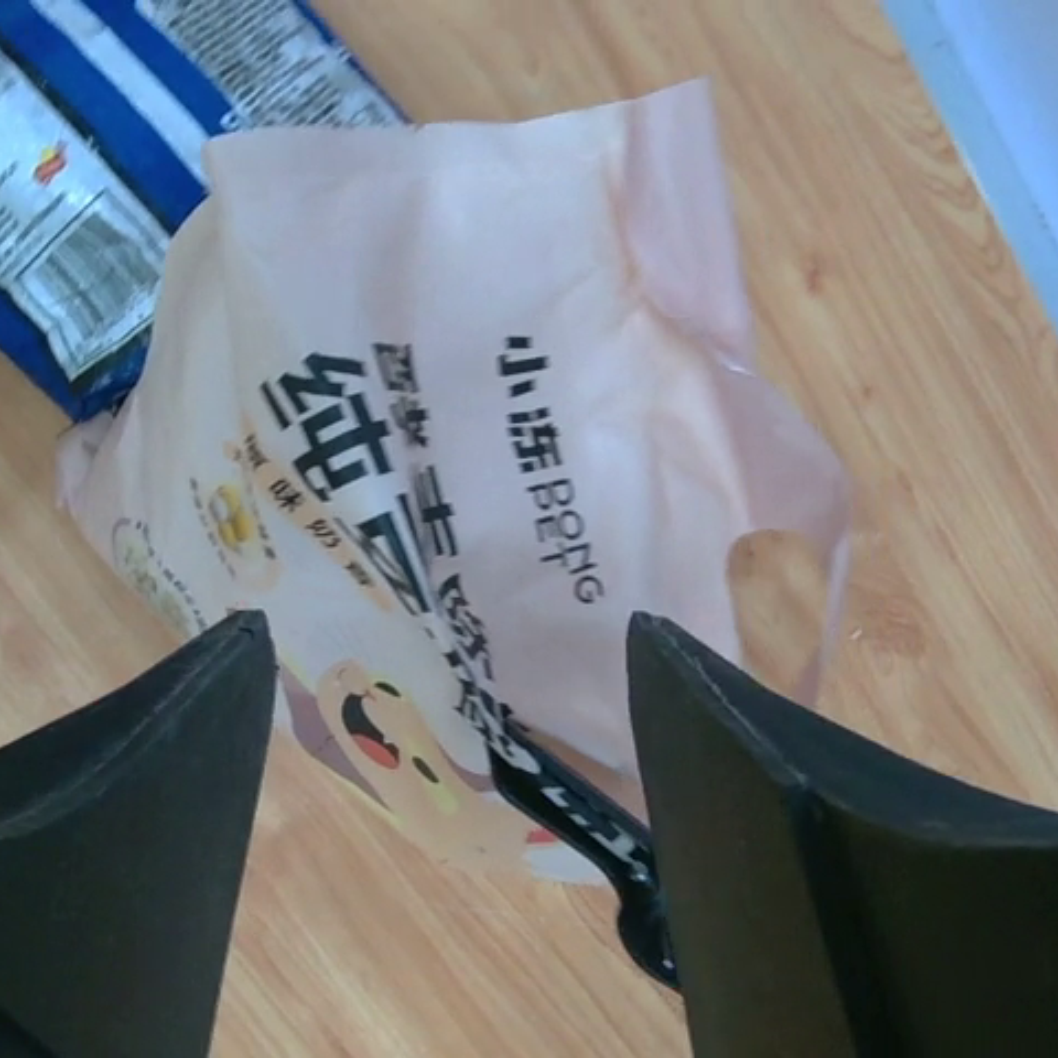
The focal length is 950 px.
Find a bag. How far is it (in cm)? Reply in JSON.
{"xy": [448, 446], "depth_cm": 21.4}
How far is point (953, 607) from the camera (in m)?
0.432
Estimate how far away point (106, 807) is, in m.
0.081
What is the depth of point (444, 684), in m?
0.210
